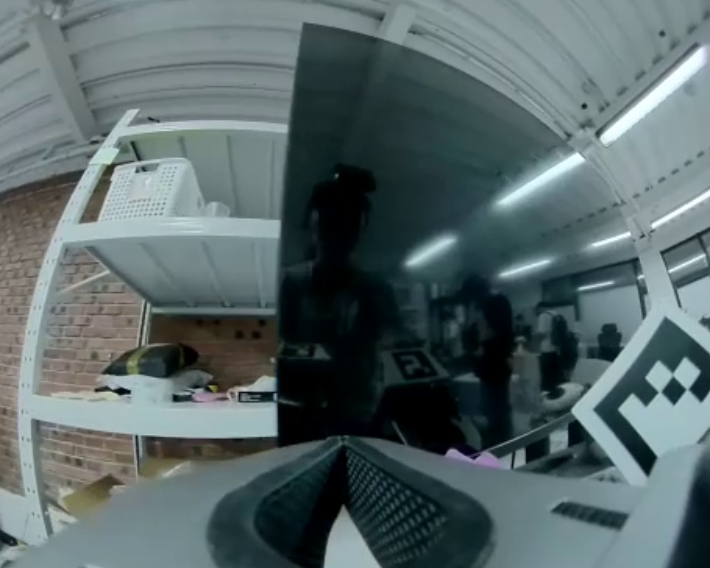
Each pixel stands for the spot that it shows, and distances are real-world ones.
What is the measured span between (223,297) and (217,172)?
1.622 ft

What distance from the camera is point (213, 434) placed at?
13.96 inches

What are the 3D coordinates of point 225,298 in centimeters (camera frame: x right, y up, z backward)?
(-53.0, -4.9, -88.8)

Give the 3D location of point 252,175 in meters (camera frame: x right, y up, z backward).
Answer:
(-0.393, 0.438, -0.861)

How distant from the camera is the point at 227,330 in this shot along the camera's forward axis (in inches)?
38.23

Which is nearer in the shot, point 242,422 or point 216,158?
point 242,422

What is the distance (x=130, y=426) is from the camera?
282mm

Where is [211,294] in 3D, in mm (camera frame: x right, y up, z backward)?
(-557, -25, -828)

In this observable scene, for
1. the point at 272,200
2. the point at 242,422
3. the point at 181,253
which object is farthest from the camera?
the point at 272,200

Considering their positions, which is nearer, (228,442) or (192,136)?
(192,136)

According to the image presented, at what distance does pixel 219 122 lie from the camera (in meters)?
0.643

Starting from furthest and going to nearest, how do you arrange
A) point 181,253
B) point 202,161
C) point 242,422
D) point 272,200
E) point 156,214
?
point 272,200 > point 202,161 > point 181,253 > point 156,214 > point 242,422

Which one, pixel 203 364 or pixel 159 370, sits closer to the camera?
pixel 159 370

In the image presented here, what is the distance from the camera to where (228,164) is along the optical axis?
2.578ft

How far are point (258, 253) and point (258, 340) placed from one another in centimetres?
54.3

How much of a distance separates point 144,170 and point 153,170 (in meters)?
0.034

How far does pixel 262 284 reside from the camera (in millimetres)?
809

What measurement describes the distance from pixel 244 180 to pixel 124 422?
0.898 metres

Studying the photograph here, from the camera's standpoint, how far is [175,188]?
513 millimetres

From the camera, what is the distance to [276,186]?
3.059ft

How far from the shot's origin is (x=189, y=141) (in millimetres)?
652

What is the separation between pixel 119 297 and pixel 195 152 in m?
0.834

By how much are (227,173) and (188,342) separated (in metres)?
0.736
